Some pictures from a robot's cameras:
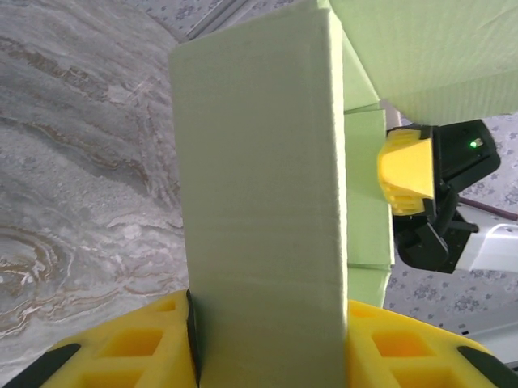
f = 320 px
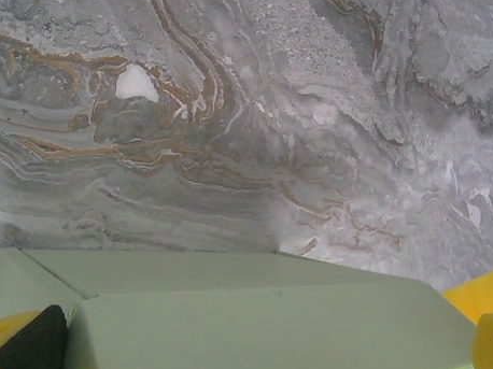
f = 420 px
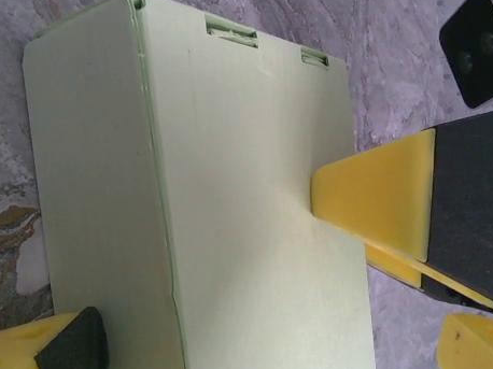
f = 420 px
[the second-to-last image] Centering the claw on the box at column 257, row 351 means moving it 0.3cm to the left and 1.0cm down.
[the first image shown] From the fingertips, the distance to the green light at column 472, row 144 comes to 27.4cm.
